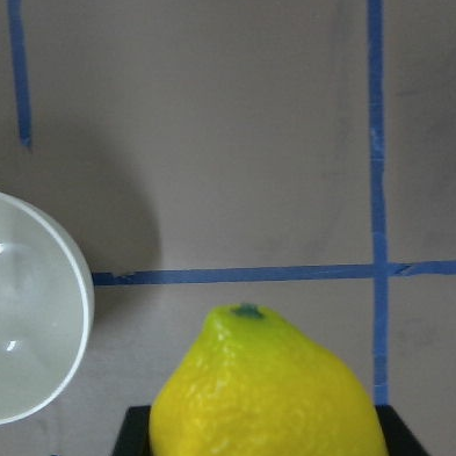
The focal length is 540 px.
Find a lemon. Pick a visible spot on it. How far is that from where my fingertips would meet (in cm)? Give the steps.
Where the fingertips would meet: pixel (259, 432), depth ≈ 16.0 cm
Lemon: pixel (265, 424), depth ≈ 12.7 cm
Forward = object depth - fingertip depth = 12.7 - 16.0 = -3.3 cm
Right of the fingertips ≈ -0.1 cm
Down from the fingertips ≈ -1.4 cm
Distance = √(forward² + right² + down²) = √((-3.3)² + (-0.1)² + (-1.4)²) = 3.6 cm
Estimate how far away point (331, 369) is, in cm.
14.0
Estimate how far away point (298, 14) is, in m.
0.356
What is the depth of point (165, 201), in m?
0.381
